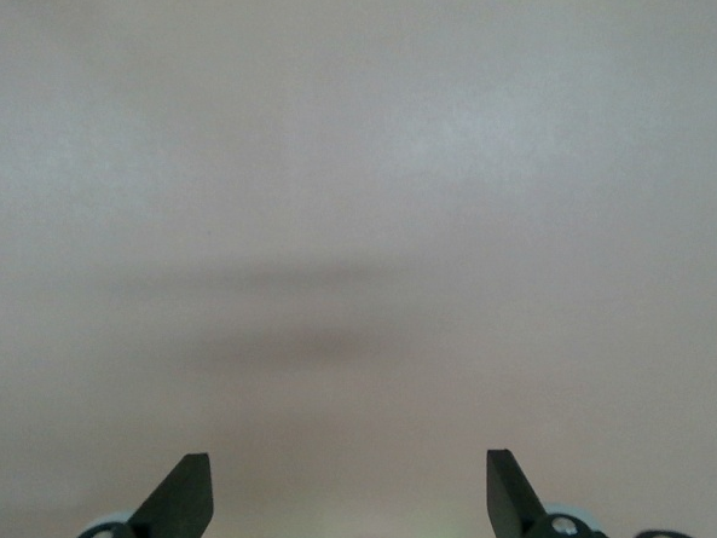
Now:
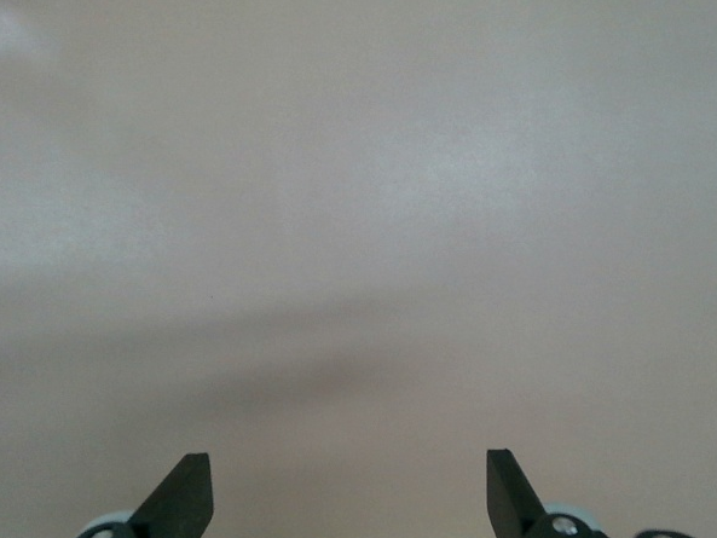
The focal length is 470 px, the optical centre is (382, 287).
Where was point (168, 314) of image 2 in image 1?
[163, 245]
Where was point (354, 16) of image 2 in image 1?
out of view
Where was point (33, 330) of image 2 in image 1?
[23, 247]
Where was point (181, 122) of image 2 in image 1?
[192, 45]
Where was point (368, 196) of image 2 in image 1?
[379, 145]
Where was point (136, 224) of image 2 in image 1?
[136, 148]
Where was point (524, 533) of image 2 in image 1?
on the gripper
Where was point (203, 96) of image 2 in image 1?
[218, 18]
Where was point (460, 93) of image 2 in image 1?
[487, 47]
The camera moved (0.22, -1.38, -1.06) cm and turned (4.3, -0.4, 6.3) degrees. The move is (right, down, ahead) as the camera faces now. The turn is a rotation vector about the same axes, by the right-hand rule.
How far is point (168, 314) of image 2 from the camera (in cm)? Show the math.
Same point in image 1: (163, 245)
Lens distortion: small
With the camera's turn undone = (163, 245) rotated by (-4.3, 0.4, -6.3) degrees = (166, 304)
Shift in y = 304 - 314 = -10 px
Pixels from centre = 304 - 287 = 17 px
Depth = (focal length * move down - pixels from centre * move ahead) / shift = (470 * (-1.38) - 17 * (-1.06)) / (-10) = (-648.6 - (-18.02)) / (-10) = -630.58 / (-10) = 63.1 cm
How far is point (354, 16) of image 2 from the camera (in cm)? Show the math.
Same point in image 1: out of view, so can't triangulate
Estimated depth: about 57.8 cm
